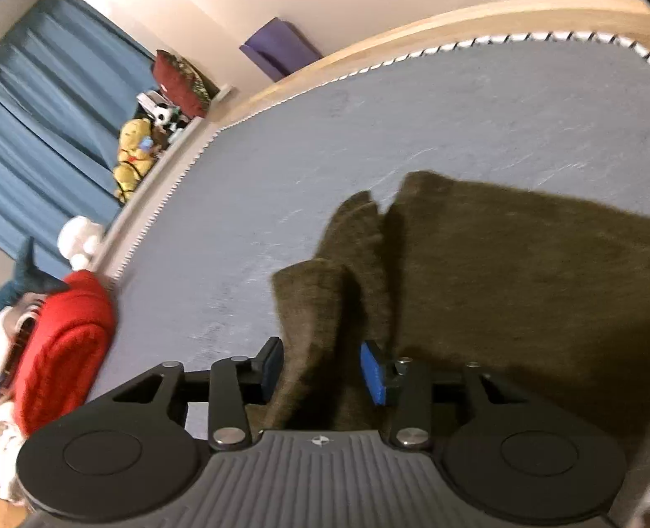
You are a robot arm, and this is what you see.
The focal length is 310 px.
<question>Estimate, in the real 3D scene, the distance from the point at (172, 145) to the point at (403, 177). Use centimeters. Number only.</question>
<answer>128.0</answer>
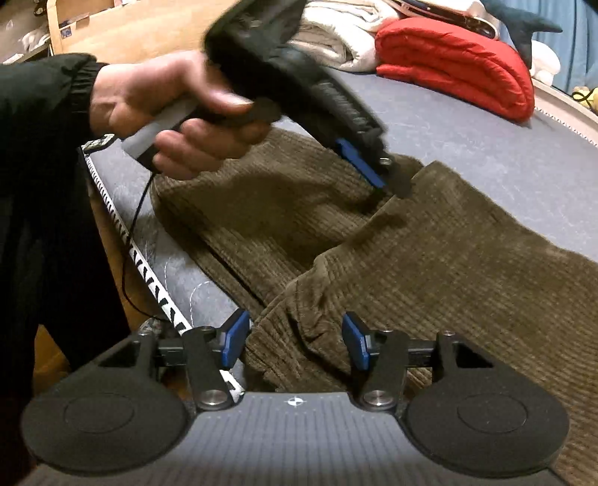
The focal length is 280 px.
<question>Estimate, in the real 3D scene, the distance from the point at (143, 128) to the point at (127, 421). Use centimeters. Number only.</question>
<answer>21.8</answer>
